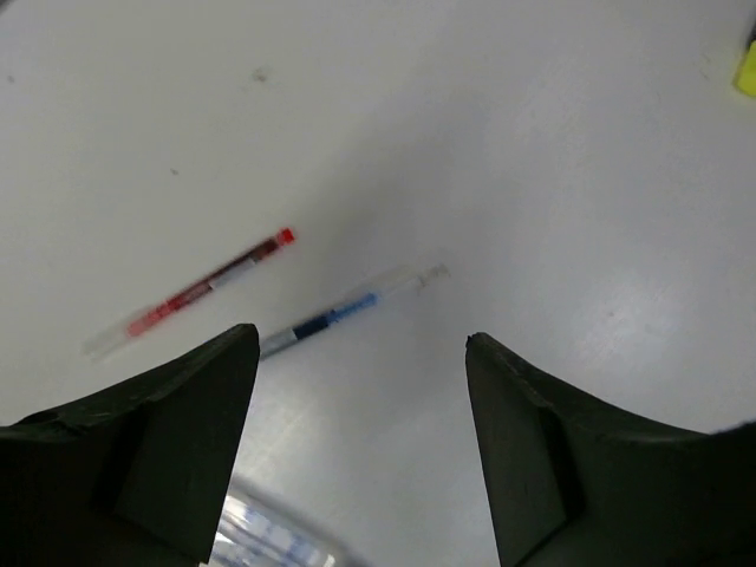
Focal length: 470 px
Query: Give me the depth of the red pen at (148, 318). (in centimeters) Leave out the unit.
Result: 28.1
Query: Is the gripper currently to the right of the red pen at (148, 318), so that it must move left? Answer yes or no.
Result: yes
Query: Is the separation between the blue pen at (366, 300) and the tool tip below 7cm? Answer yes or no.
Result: no
